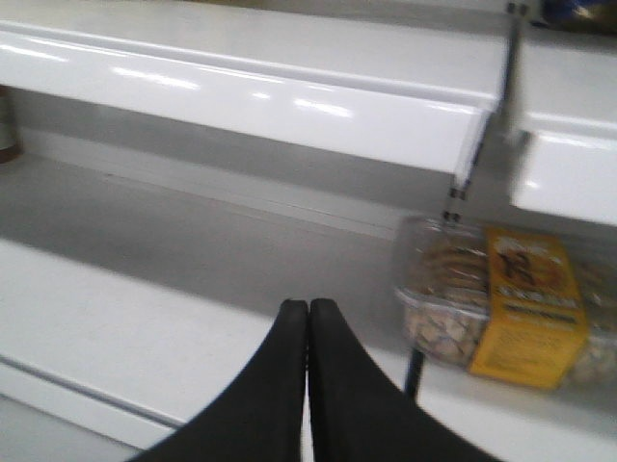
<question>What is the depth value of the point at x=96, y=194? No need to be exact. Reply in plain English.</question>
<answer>Measured from the camera, the point at x=96, y=194 is 72cm away.</answer>
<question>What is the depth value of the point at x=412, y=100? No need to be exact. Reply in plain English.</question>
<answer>Measured from the camera, the point at x=412, y=100 is 21cm away.</answer>
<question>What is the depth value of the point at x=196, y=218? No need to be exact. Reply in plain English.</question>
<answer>Measured from the camera, the point at x=196, y=218 is 68cm away.</answer>
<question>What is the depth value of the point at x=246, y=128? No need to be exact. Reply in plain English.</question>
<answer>Measured from the camera, the point at x=246, y=128 is 23cm away.</answer>
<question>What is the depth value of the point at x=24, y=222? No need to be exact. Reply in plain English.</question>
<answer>Measured from the camera, the point at x=24, y=222 is 64cm away.</answer>
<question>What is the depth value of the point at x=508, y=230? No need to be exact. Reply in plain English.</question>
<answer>Measured from the camera, the point at x=508, y=230 is 53cm away.</answer>
